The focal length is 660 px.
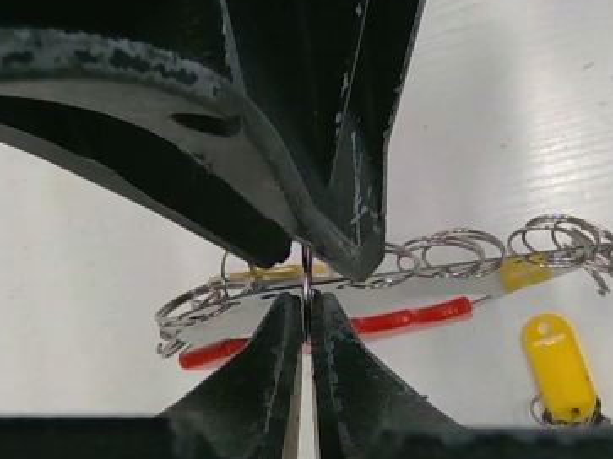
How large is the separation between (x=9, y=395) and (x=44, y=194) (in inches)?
5.01

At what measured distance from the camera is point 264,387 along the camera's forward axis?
0.09 meters

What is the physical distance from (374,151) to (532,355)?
20.0 centimetres

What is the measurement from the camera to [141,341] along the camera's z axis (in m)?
0.38

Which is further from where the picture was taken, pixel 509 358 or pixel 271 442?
pixel 509 358

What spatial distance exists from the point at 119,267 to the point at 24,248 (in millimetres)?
71

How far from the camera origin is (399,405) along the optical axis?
0.274ft

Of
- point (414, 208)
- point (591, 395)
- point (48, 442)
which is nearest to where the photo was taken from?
point (48, 442)

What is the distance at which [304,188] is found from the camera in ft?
0.36

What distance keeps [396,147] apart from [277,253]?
0.18 m

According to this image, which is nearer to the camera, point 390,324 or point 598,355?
point 598,355

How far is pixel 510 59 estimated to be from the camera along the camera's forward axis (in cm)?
30.8

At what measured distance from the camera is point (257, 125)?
0.09 m

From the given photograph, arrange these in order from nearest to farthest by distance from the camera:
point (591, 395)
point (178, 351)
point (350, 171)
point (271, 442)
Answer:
point (271, 442), point (350, 171), point (591, 395), point (178, 351)

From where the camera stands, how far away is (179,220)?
0.13 meters

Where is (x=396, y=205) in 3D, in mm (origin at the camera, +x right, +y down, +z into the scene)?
(44, -12, 327)

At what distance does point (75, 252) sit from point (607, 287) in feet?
0.95

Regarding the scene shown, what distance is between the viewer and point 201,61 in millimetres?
73

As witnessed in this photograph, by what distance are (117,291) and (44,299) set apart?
2.10 inches

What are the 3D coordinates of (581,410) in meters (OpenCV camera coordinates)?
(0.122, 0.081, 0.292)

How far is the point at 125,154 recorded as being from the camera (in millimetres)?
115

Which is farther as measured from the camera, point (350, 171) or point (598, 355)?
point (598, 355)

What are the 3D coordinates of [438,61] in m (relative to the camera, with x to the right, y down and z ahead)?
(0.064, -0.082, 0.320)
